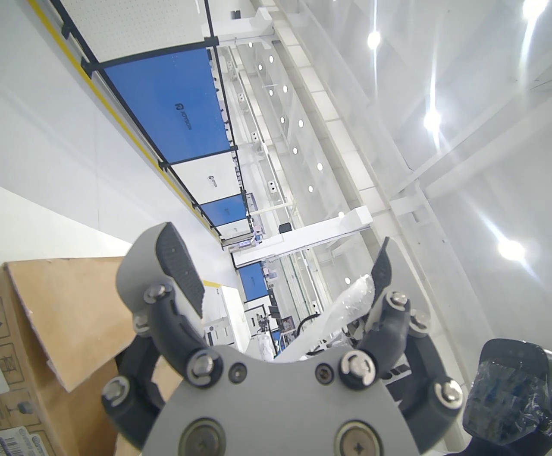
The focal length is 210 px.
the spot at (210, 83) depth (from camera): 2.07 meters
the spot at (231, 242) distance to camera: 6.15 meters
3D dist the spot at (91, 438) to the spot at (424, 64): 5.65 meters
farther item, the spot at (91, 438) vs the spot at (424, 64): the spot at (424, 64)
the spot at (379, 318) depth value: 0.08 meters
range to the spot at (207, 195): 3.95 meters
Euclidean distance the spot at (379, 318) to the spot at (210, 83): 2.63 meters
